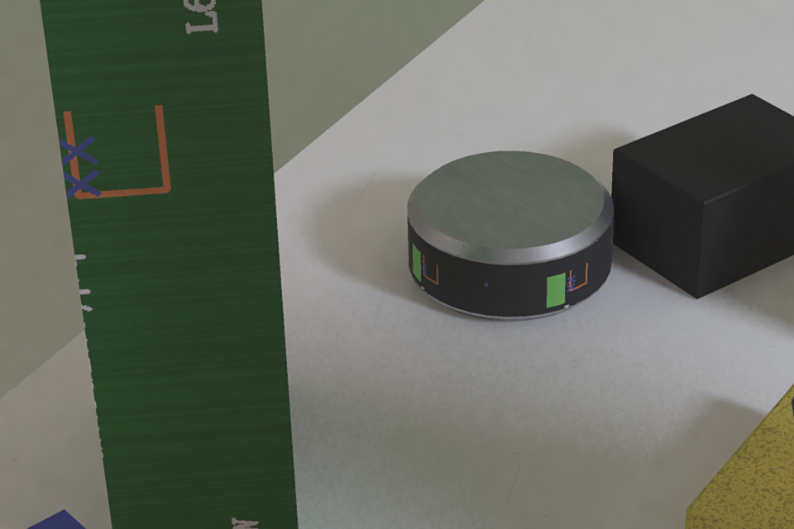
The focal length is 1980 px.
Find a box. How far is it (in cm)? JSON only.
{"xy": [709, 196], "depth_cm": 78.8}
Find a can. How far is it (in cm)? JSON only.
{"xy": [510, 235], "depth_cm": 79.0}
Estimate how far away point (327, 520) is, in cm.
70.2
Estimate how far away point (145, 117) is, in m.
0.480
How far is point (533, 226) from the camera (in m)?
0.795
